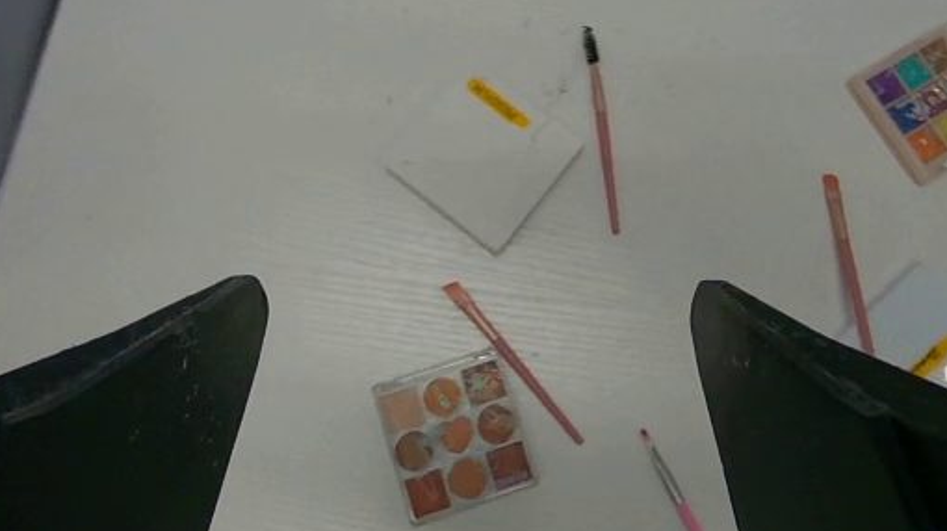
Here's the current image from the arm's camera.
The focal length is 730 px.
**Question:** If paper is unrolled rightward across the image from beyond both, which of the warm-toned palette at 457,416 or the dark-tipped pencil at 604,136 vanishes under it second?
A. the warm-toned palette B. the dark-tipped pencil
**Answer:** B. the dark-tipped pencil

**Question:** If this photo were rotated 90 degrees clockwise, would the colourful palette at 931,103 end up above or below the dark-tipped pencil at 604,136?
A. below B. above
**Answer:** A. below

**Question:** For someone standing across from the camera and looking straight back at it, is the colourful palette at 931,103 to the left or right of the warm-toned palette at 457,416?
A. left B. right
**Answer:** A. left

